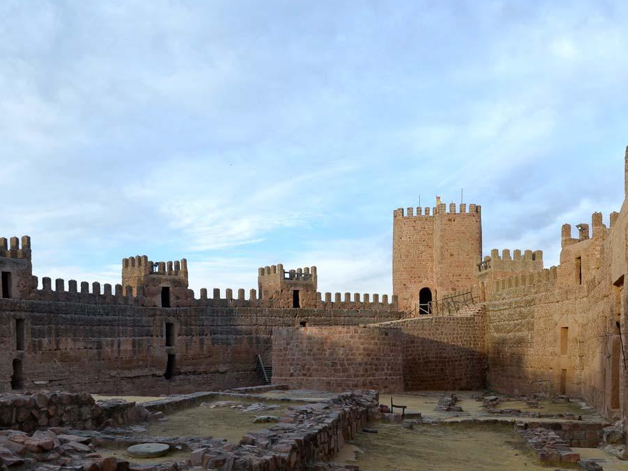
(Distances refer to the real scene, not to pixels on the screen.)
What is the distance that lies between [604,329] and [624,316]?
14.3 feet

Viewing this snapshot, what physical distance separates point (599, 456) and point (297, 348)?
12.6m

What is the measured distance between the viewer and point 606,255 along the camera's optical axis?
56.0ft

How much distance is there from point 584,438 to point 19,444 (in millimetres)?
9919

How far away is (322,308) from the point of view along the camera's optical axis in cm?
3561

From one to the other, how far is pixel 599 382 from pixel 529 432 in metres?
5.07

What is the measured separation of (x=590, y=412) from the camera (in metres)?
17.2

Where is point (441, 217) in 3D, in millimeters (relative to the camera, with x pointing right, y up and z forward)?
(6741, 946, 40426)

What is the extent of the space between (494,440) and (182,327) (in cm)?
1956

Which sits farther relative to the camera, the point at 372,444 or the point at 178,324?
the point at 178,324

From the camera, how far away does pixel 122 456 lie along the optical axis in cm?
854

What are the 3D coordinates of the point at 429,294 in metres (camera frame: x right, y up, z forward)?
(6.16, -3.18, 40.95)

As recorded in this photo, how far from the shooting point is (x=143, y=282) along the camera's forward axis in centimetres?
3089

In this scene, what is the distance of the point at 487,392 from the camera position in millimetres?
26321

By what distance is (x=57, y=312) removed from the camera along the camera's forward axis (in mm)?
26429

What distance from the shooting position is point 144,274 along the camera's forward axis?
118 feet

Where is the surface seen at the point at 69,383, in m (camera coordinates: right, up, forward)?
(-8.17, -4.96, 26.31)

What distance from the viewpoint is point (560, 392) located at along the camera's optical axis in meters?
22.4

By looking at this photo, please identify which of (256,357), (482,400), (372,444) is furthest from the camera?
(256,357)

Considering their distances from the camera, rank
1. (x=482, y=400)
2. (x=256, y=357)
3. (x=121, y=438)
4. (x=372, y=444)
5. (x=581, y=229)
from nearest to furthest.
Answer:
(x=121, y=438), (x=372, y=444), (x=482, y=400), (x=581, y=229), (x=256, y=357)

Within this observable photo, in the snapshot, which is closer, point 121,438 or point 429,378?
point 121,438

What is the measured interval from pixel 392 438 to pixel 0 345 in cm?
1521

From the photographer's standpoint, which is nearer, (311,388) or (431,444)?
(431,444)
